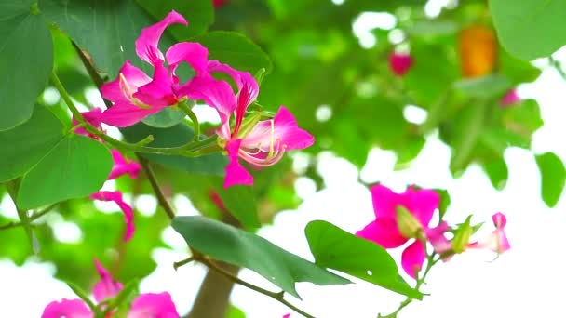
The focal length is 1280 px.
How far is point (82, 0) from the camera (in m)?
1.14
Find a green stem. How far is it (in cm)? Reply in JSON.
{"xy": [193, 119], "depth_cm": 109.9}
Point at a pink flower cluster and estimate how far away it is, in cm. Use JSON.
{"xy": [208, 91], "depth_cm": 108.5}
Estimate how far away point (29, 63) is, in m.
1.11
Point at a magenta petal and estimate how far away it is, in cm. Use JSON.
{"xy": [278, 134], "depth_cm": 117.1}
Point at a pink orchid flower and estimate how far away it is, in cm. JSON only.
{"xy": [250, 131], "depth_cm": 114.7}
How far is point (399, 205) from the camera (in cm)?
137.9
